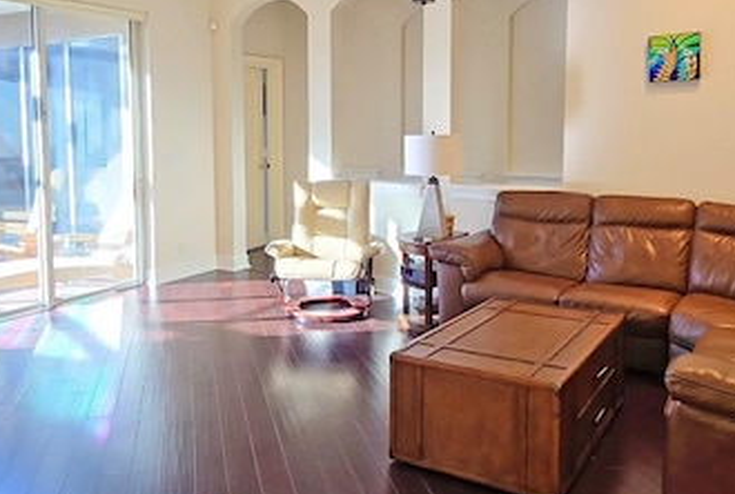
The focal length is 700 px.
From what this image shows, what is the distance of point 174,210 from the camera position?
6.31 m

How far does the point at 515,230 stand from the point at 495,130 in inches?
68.8

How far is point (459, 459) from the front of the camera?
296cm

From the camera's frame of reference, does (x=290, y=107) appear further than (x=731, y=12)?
Yes

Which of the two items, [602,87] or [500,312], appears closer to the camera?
[500,312]

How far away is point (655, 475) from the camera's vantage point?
3.06m

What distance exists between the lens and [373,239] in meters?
5.85

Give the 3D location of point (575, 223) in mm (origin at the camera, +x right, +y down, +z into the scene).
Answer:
(1404, -173, 4764)

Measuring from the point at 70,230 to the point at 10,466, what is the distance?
112 inches

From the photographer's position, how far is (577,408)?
9.70 feet

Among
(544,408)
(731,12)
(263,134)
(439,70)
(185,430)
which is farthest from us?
(263,134)

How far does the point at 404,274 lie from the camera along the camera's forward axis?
5136 mm

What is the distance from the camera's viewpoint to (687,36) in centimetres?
443

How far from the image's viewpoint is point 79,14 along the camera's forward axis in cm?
529

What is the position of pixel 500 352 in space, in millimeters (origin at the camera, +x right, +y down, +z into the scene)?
(565, 439, 3072)

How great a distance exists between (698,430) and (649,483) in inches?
29.6

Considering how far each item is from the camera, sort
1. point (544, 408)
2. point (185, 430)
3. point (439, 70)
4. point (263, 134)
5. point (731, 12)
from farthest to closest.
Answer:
point (263, 134)
point (439, 70)
point (731, 12)
point (185, 430)
point (544, 408)

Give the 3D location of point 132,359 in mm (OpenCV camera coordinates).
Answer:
(-1439, 671, 4369)

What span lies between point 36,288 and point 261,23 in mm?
3651

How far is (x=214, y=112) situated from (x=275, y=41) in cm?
149

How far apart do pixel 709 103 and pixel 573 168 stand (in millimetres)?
987

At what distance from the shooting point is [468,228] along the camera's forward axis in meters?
5.55

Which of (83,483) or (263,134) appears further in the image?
(263,134)
